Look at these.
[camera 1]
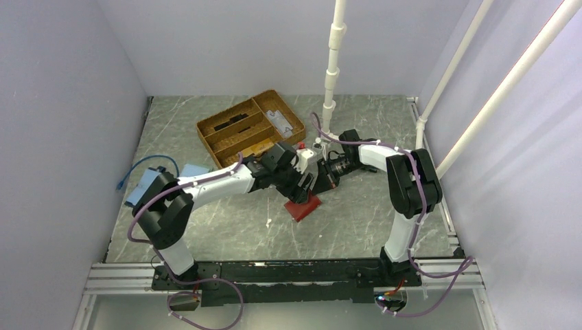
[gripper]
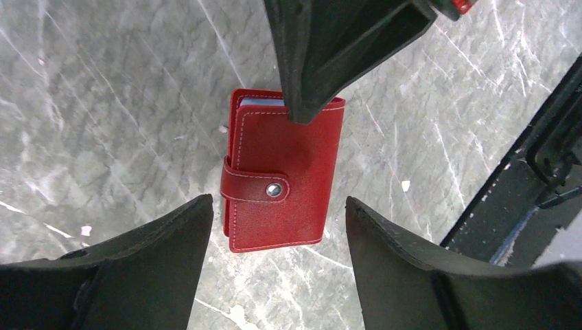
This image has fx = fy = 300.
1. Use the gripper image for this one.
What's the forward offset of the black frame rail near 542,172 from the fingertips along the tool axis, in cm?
10.0 cm.
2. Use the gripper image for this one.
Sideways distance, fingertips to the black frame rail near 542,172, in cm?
Right: 25.5 cm.
